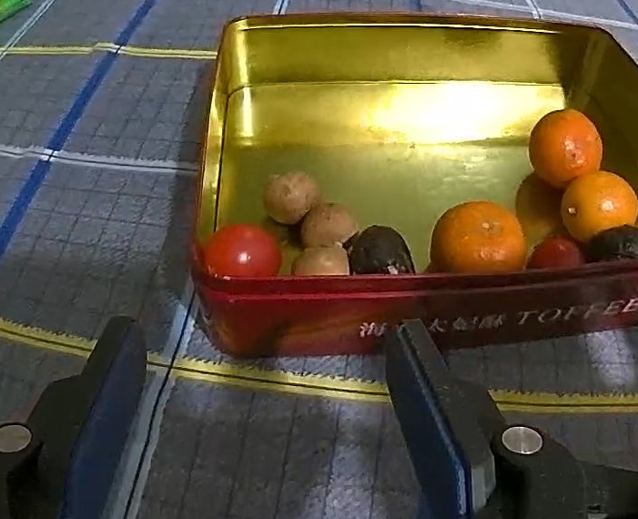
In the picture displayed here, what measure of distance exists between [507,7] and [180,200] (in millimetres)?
312

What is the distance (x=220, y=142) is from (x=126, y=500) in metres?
0.171

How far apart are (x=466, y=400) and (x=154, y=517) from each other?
13.5 cm

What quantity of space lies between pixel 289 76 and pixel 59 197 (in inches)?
5.85

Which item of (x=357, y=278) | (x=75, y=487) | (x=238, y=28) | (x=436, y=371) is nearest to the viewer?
(x=75, y=487)

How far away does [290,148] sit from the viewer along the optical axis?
0.290 metres

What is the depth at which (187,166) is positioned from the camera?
283 millimetres

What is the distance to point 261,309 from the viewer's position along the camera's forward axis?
0.189 metres

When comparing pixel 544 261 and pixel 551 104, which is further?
pixel 551 104

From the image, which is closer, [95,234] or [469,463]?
[469,463]

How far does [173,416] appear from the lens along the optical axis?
200 millimetres

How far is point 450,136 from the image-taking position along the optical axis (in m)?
0.300

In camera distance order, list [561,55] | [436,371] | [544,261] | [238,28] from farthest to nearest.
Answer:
[561,55]
[238,28]
[544,261]
[436,371]

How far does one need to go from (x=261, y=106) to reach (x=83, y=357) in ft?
0.567

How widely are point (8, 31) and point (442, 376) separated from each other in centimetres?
43.9

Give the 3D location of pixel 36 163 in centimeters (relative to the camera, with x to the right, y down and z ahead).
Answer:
(-15.7, -5.1, 28.1)

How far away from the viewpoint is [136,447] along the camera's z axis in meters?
0.193

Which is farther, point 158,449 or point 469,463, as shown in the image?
point 158,449

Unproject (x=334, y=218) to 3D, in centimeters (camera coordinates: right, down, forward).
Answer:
(0.6, -1.7, 23.1)

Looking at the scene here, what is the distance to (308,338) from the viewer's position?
20.6 centimetres

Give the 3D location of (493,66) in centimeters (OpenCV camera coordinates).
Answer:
(10.9, -11.5, 31.7)

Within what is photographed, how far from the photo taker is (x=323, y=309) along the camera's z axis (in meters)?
0.190

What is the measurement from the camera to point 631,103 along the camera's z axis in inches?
11.06
